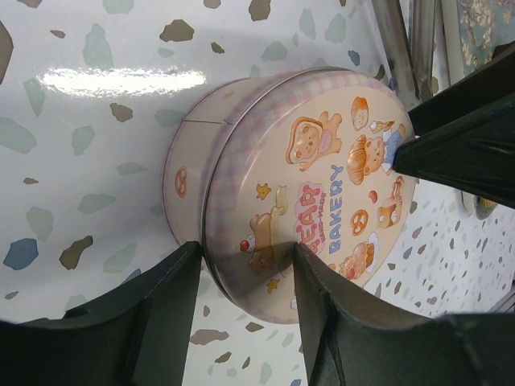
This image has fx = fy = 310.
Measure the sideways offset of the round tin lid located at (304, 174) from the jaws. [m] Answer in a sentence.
The off-center distance of the round tin lid located at (304, 174) from the gripper centerline is 0.027 metres right.
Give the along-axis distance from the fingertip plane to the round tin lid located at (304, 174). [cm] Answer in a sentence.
Ignoring sideways offset, the round tin lid located at (304, 174) is ahead of the fingertips along the approach axis by 1.7 centimetres.
